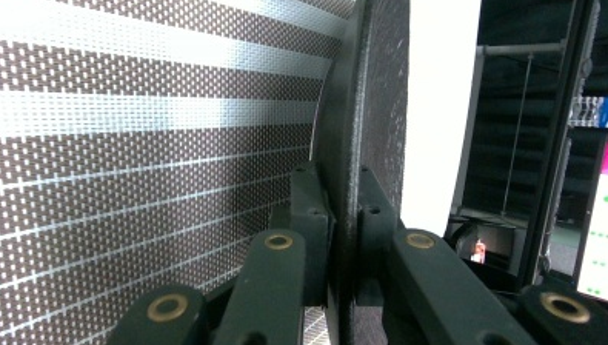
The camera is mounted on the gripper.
[INFO] the spot at pixel (314, 234) distance from lens (centimeters): 7.9
[INFO] camera distance the spot at pixel (593, 196) minus the spot at pixel (179, 60) (centimeters): 118.6
[INFO] the spot at pixel (48, 93) observed depth (centimeters): 8.3
